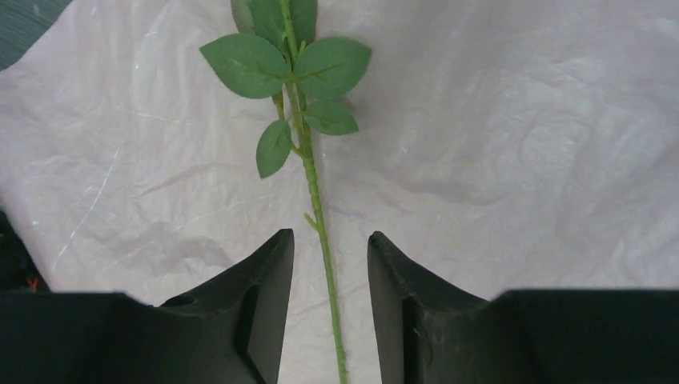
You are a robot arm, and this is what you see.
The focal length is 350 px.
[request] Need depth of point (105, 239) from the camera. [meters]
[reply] Close to 0.269 meters.
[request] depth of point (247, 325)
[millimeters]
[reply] Looks like 73 millimeters.
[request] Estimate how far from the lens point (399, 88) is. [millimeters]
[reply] Its depth is about 195 millimeters.
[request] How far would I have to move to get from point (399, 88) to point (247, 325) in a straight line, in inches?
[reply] I'd say 6.3 inches.
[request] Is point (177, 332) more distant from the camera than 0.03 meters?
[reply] yes
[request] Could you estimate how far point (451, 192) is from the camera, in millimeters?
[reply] It's 208 millimeters away.
